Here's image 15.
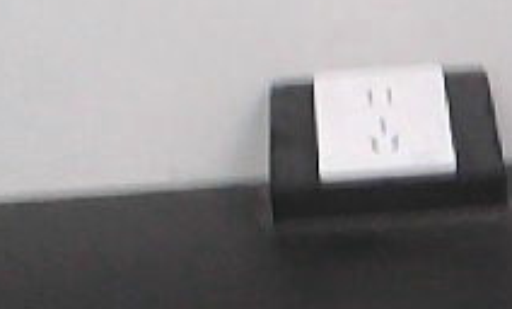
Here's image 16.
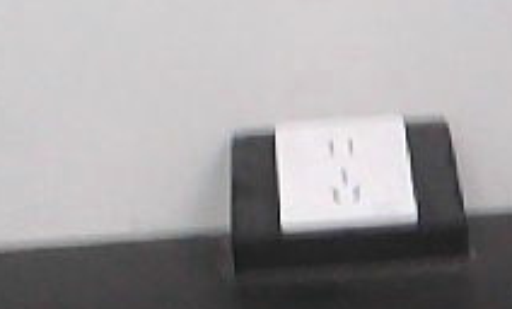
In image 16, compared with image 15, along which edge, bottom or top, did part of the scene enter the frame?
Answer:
Top.
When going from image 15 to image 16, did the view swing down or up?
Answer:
Up.
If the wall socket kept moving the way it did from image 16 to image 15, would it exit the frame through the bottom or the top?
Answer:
The top.
